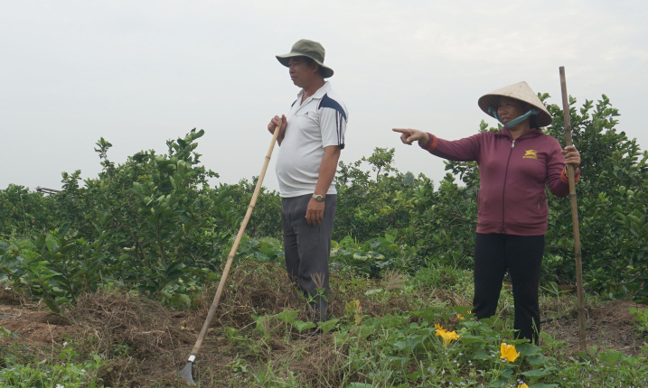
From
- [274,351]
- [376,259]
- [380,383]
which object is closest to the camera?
[380,383]

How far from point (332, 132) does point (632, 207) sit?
3427 mm

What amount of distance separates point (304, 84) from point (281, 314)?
1.71 m

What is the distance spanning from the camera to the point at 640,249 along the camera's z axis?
215 inches

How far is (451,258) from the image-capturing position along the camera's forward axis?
681 cm

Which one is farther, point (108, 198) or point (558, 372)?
point (108, 198)

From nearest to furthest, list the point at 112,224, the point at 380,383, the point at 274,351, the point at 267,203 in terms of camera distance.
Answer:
the point at 380,383, the point at 274,351, the point at 112,224, the point at 267,203

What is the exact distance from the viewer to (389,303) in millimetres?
4696

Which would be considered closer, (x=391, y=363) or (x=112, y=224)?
(x=391, y=363)

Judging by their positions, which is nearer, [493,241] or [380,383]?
[380,383]

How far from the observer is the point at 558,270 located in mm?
6680

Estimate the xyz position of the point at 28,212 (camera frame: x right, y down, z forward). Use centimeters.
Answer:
(-633, 40, 1172)

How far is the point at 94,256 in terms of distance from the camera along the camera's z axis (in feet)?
14.5

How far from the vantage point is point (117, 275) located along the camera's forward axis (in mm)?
4757

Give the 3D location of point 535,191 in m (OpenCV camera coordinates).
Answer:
(1.36, -0.02, 3.77)

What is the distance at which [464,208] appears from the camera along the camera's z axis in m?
6.88

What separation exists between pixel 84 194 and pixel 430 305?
144 inches

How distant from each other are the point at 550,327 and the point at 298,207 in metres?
2.72

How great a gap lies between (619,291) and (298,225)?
3531mm

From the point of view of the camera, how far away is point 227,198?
203 inches

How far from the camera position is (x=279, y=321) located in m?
4.06

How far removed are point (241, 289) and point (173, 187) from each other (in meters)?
0.98

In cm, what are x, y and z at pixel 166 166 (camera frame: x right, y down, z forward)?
(-128, -22, 453)
